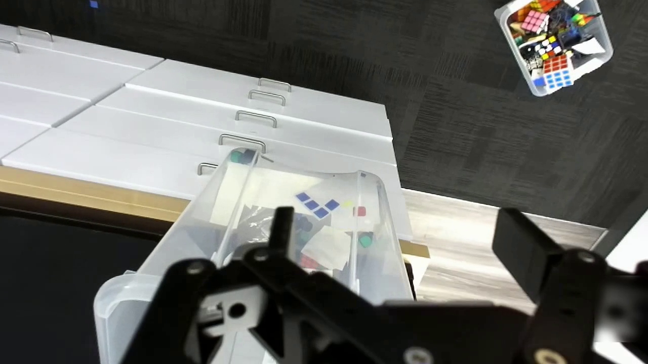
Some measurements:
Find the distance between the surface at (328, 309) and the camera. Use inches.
3.3 inches.
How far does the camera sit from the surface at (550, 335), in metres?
0.074 metres.
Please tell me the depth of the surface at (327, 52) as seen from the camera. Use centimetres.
133.8 centimetres.
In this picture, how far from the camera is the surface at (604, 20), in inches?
48.2 inches.
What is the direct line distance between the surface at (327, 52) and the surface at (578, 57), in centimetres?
81.3 centimetres.
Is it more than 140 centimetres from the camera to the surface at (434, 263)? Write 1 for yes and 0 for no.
1
